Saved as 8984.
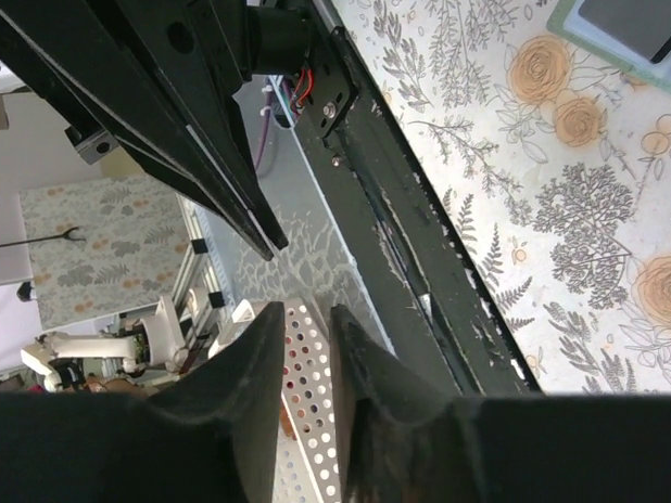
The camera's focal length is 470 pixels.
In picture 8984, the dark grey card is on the right.
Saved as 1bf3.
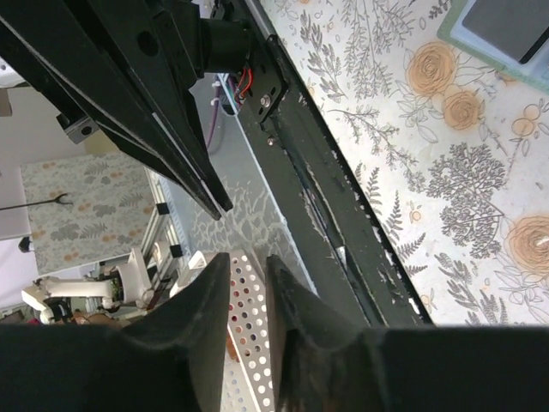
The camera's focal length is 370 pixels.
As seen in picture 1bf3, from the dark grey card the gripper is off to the left.
